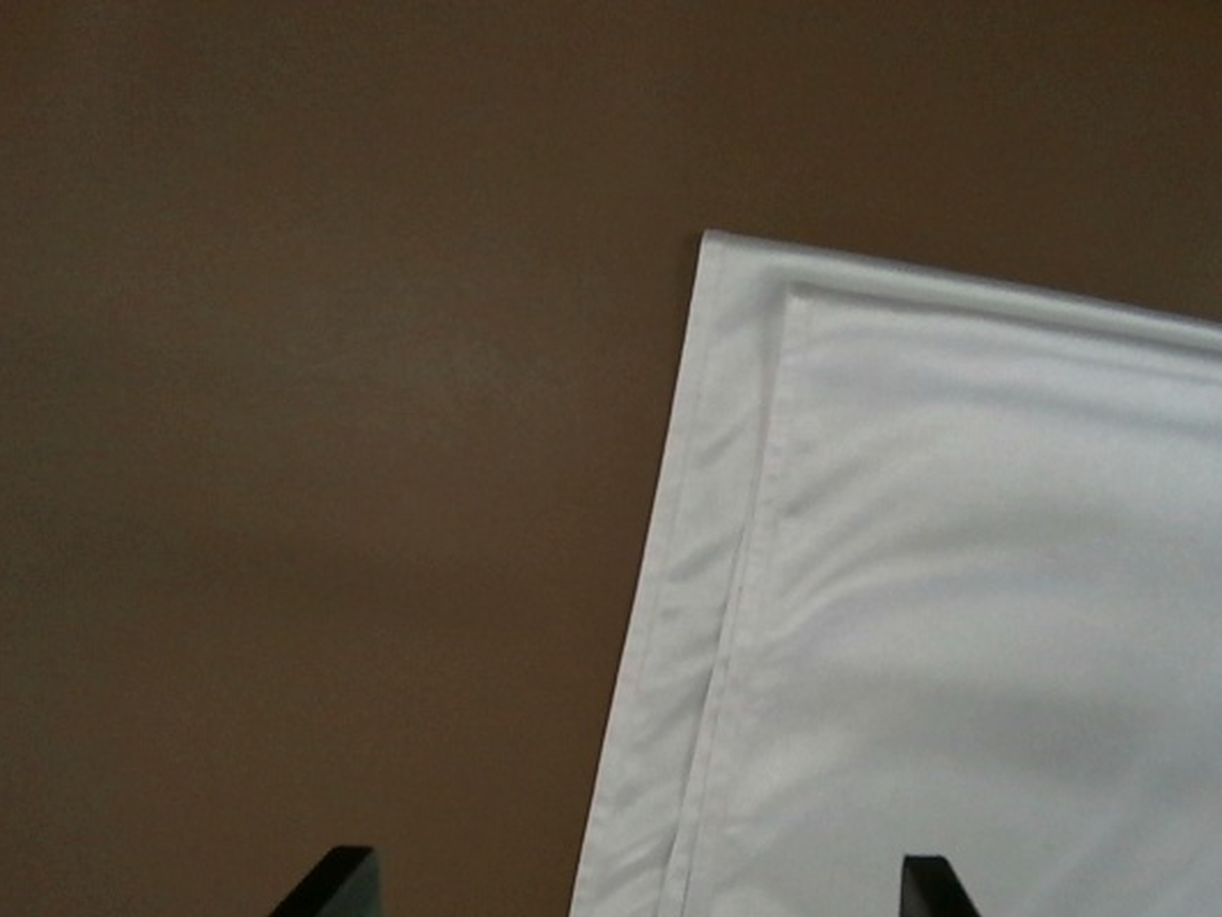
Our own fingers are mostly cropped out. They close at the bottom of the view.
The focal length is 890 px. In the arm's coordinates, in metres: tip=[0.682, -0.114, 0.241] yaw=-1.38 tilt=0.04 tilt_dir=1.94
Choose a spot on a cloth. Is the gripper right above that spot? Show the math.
Cloth: at (1035, 585)
Going straight down, the gripper lands at: (699, 644)
Offset right in the image: about 0.152 m
Offset up in the image: about 0.025 m
Image right, in the arm's axes = (cos(yaw), sin(yaw)) = (cos(-1.38), sin(-1.38)) = (0.190, -0.982)
Image up, in the arm's axes = (-sin(yaw), cos(yaw)) = (0.982, 0.190)
Move = offset right * image right + offset up * image up = 0.152 * (0.190, -0.982) + 0.025 * (0.982, 0.190) = (0.053, -0.145) m
Target = tip + move = (0.682, -0.114) + (0.053, -0.145) = (0.735, -0.259) m
Distance to move = sqrt(0.053^2 + (-0.145)^2) = 0.154 m
Lined up (within 0.02 m)? 0.154 >= 0.02, so no
